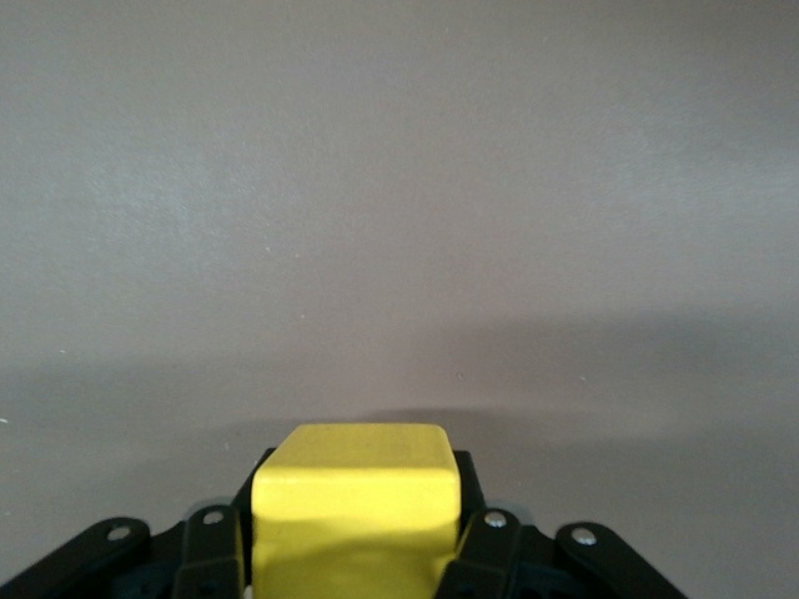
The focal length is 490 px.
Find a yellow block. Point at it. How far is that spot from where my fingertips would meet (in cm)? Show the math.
Where the fingertips would meet: pixel (370, 477), depth ≈ 16.4 cm
Yellow block: pixel (356, 502), depth ≈ 11.4 cm
Forward = object depth - fingertip depth = 11.4 - 16.4 = -5.0 cm
Right of the fingertips ≈ 0.0 cm
Down from the fingertips ≈ -1.2 cm
Distance = √(forward² + right² + down²) = √((-5.0)² + 0.0² + (-1.2)²) = 5.1 cm
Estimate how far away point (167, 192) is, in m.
0.200
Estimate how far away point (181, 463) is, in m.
0.210
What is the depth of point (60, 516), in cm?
21.4
